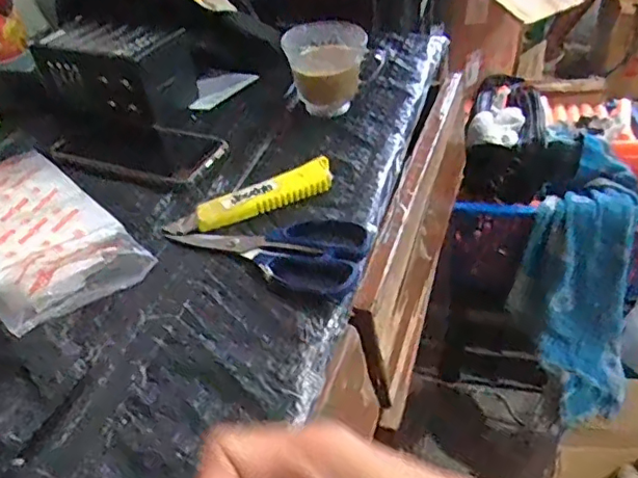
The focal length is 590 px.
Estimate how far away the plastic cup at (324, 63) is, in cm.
61.7
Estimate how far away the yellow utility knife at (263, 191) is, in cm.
51.1
